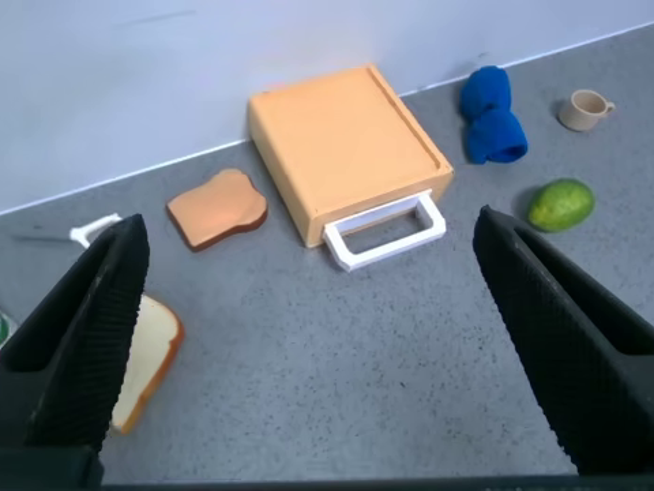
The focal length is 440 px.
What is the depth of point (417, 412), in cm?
47.5
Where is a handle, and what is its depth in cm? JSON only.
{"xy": [418, 202], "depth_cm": 55.9}
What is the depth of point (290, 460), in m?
0.450
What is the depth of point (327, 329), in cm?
51.9
